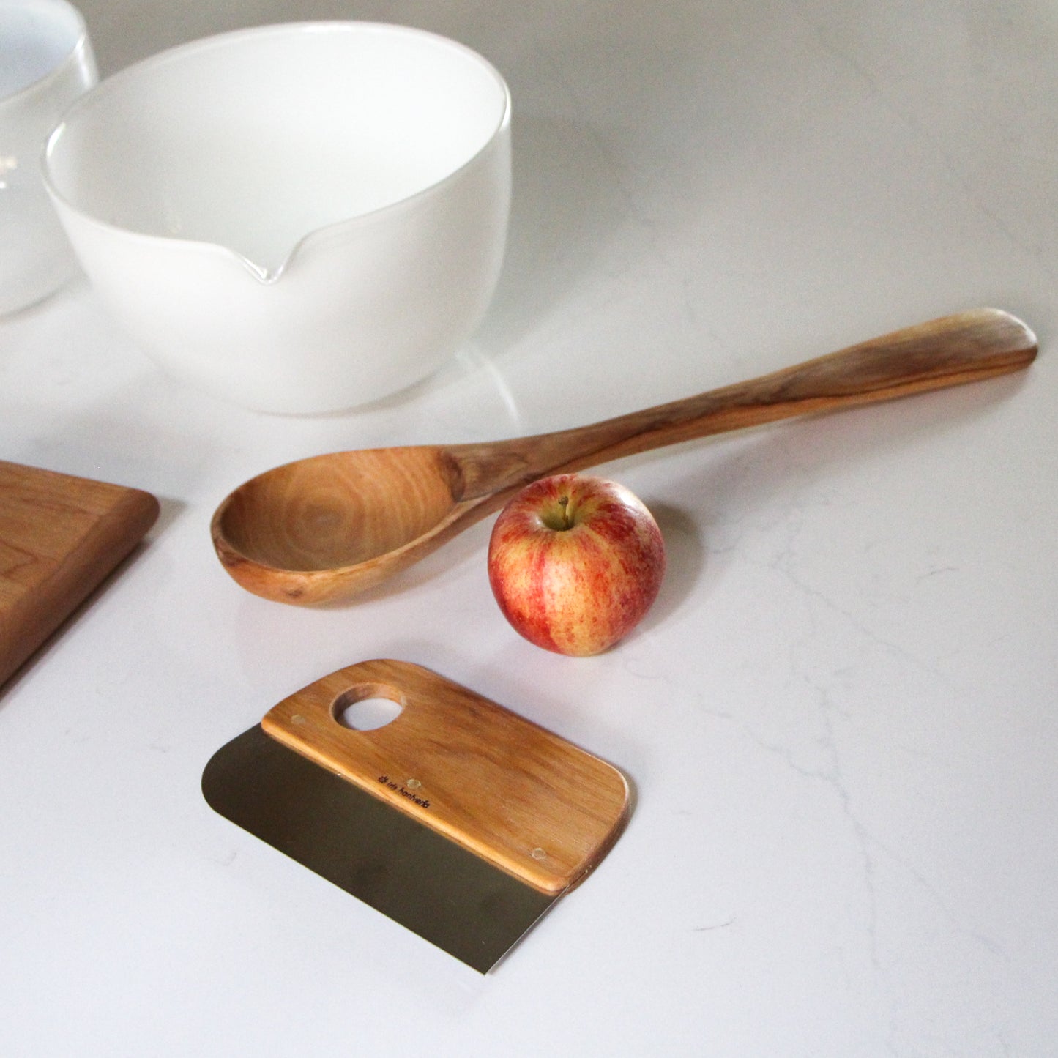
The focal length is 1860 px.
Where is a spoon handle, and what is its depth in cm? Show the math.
Location: (769, 398)
Edges: (460, 474), (1032, 334)
Span in the image = sqrt((1032 - 460)^2 + (474 - 334)^2) = 589 px
True span: about 25.4 cm
Distance = focal length * true span / span in the image = 1860 * 25.4 / 589 = 80.2 cm
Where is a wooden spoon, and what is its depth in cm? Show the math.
Location: (459, 487)
Edges: (218, 550), (1024, 328)
Span in the image = sqrt((1024 - 218)^2 + (550 - 328)^2) = 836 px
True span: about 34.9 cm
Distance = focal length * true span / span in the image = 1860 * 34.9 / 836 = 77.6 cm
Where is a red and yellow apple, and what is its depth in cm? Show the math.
Location: (575, 563)
Edges: (565, 652), (586, 476)
Span in the image = sqrt((586 - 565)^2 + (652 - 476)^2) = 177 px
True span: about 6.7 cm
Distance = focal length * true span / span in the image = 1860 * 6.7 / 177 = 70.4 cm
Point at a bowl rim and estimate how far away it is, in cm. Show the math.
Location: (234, 38)
Edges: (40, 165), (510, 99)
Span in the image = sqrt((510 - 40)^2 + (165 - 99)^2) = 475 px
True span: about 21.4 cm
Distance = focal length * true span / span in the image = 1860 * 21.4 / 475 = 83.8 cm
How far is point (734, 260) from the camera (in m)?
0.934
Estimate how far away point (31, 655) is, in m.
0.748
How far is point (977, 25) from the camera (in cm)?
111.8
